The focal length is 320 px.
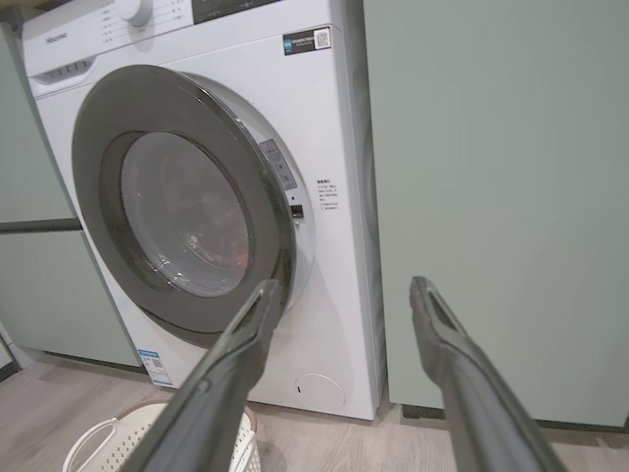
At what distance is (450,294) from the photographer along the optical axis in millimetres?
500

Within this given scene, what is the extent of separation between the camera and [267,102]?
0.477 meters

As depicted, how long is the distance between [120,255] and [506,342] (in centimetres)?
74.8

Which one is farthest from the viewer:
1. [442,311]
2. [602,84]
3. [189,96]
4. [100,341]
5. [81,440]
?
[100,341]

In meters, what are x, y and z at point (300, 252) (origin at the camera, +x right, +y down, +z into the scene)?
(-0.023, 0.029, 0.565)

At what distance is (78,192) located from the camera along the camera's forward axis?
641mm

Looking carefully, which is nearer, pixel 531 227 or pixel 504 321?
pixel 531 227

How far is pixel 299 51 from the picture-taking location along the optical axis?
438mm

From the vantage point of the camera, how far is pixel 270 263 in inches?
21.42

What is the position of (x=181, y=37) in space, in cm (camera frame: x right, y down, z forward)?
(-20.1, -30.1, 48.9)

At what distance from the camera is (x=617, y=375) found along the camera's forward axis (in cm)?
46.0

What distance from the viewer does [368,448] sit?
0.629 metres

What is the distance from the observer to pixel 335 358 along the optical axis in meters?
0.623

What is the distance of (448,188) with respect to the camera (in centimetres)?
44.1

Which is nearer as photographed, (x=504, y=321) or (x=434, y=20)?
(x=434, y=20)

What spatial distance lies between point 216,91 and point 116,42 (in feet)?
0.636

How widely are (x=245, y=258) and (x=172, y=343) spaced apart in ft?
1.071

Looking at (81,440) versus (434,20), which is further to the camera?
(81,440)

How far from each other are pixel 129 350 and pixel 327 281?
0.625 m

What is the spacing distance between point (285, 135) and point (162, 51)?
0.239 m

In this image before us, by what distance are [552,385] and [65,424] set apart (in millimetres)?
1133

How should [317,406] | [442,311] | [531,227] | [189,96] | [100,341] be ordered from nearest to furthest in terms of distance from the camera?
[442,311], [531,227], [189,96], [317,406], [100,341]

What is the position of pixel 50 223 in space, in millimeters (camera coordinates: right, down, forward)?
(-613, -28, 775)
